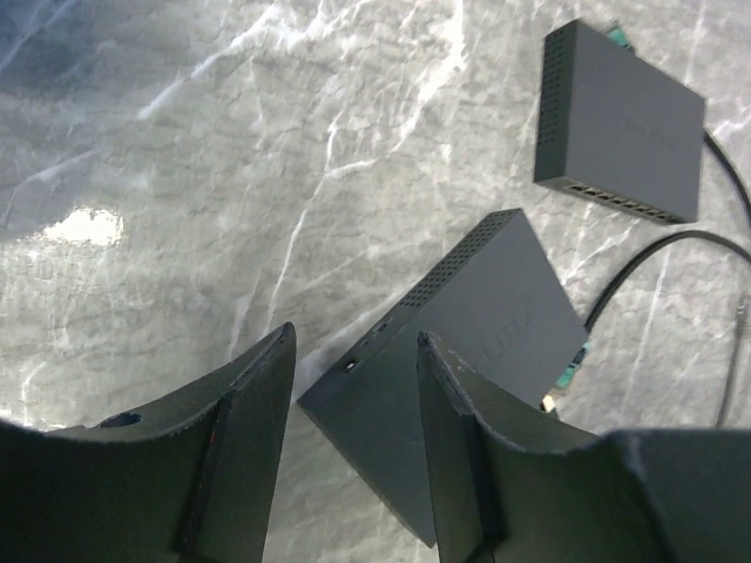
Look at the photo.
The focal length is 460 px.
Give the lateral move that would center the gripper on the dark grey Mercury switch at (494, 298). (Unit: centimetres) Format: JSON Count left as positive.
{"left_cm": -7.0}

what's the forward distance to the dark grey Mercury switch at (494, 298) from the fingertips along the approach axis
(Unit: centimetres) Format: JSON
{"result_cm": 7.1}

